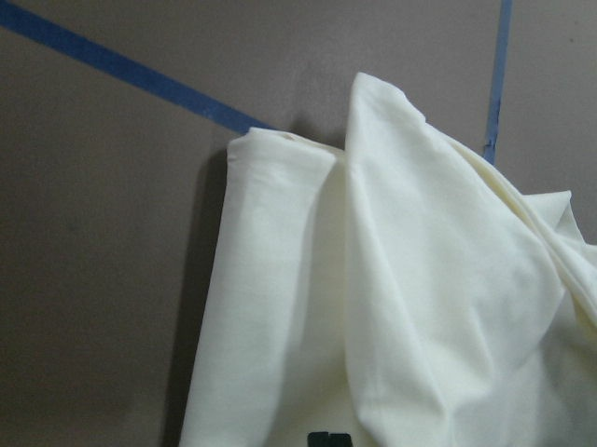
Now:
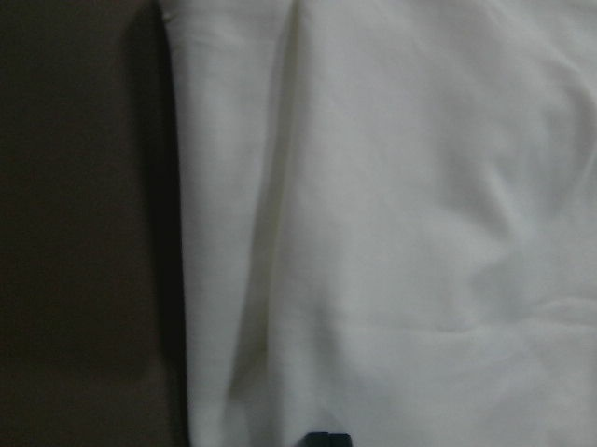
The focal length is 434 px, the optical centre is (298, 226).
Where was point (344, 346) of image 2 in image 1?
out of view
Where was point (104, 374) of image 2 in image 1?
out of view
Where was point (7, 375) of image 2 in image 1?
out of view
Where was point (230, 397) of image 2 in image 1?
out of view
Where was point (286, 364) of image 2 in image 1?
out of view
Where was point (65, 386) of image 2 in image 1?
out of view
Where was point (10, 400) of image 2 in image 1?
out of view
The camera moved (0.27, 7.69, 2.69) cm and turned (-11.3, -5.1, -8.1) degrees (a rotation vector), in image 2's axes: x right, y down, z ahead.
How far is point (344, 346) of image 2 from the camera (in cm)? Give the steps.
Match in image 1: out of view, so can't triangulate
Estimated depth ≈ 15.3 cm
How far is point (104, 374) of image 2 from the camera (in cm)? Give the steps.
Match in image 1: out of view, so can't triangulate
Estimated depth ≈ 14.9 cm
